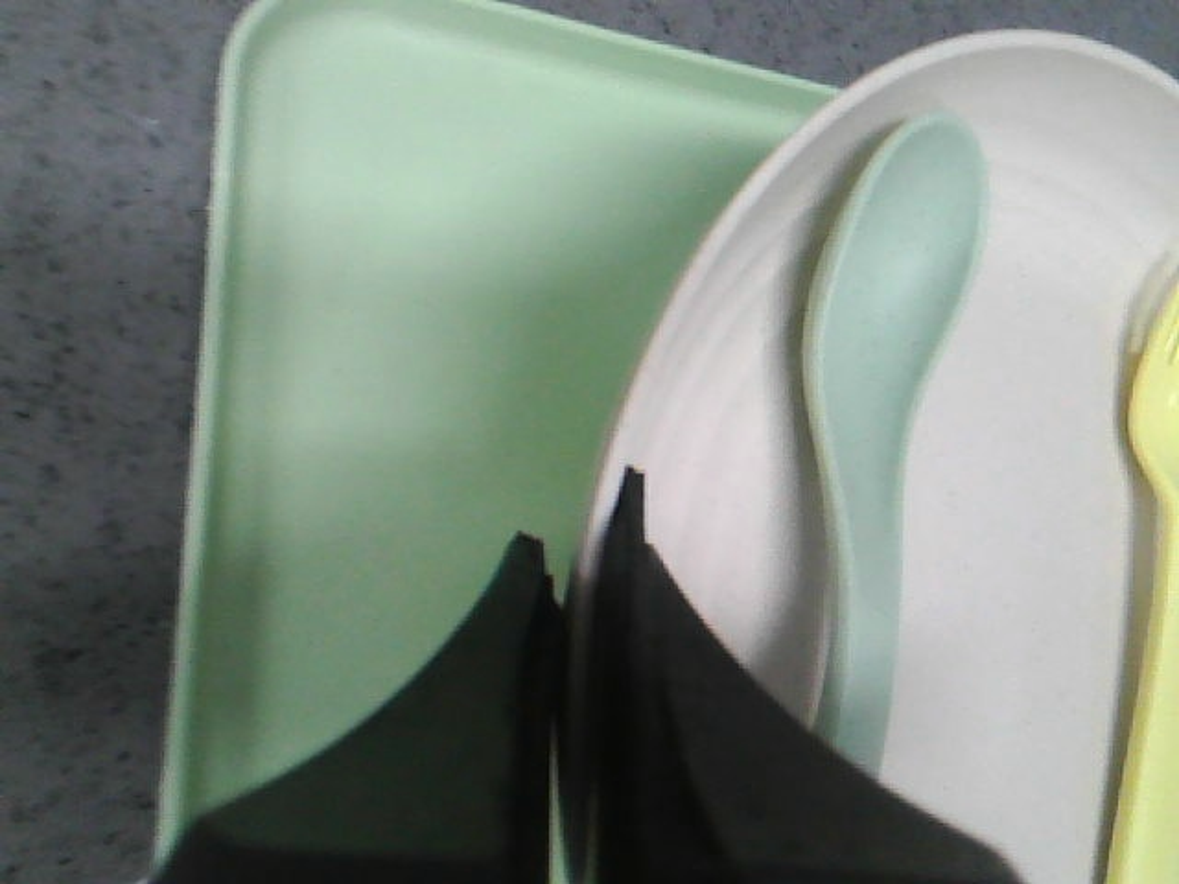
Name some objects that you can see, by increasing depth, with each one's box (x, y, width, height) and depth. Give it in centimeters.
- light green spoon: [803, 114, 183, 658]; 17.2 cm
- light green tray: [157, 0, 674, 858]; 22.1 cm

